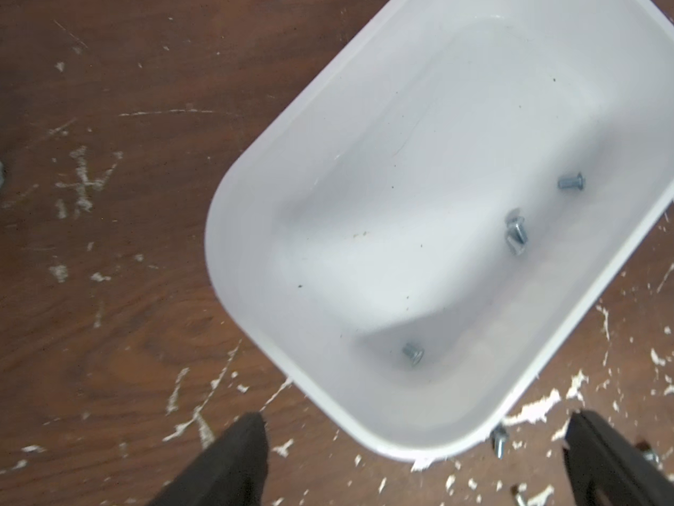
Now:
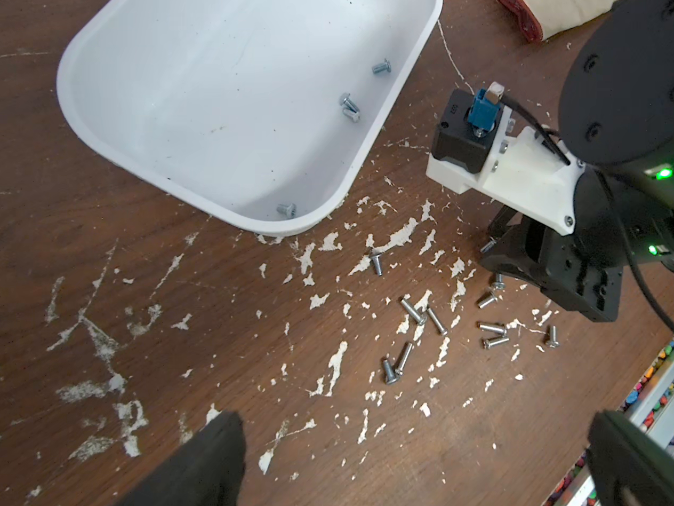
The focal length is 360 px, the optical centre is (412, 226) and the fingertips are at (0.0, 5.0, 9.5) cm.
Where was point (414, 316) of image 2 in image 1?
out of view
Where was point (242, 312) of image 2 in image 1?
[341, 453]
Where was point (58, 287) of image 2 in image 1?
[182, 379]
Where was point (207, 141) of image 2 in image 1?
[347, 246]
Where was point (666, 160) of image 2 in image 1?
out of view
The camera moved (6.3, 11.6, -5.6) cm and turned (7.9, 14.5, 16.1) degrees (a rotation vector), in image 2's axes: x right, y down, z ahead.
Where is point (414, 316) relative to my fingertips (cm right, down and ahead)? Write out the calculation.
In image 1: out of view, so can't triangulate
Depth by eye: about 27.0 cm
Right of the camera: about 0.1 cm
Down from the camera: about 6.3 cm
From the fingertips = (right, down, depth) - fingertips = (0.1, 6.3, 27.0) - (0.0, 5.0, 9.5) = (0.1, 1.3, 17.5) cm
Between the fingers? no
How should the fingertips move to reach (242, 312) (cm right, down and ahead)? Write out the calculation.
In image 1: (341, 453)
Lens distortion: small
Corrected for the turn = (341, 453) rotated by (-7.9, -14.5, -16.1) degrees = (315, 576)
Disparity in y = 576 - 312 = 264 px
Pixels from centre = 576 - 226 = 350 px
Depth = (focal length * move down - pixels from centre * move ahead) / disparity = (360 * 11.6 - 350 * (-5.6)) / 264 = (4176 - (-1960)) / 264 = 6136 / 264 = 23.2 cm
Right of the camera: about -11.1 cm
Down from the camera: about 5.2 cm
From the fingertips = (right, down, depth) - fingertips = (-11.1, 5.2, 23.2) - (0.0, 5.0, 9.5) = (-11.1, 0.2, 13.7) cm
Between the fingers? no
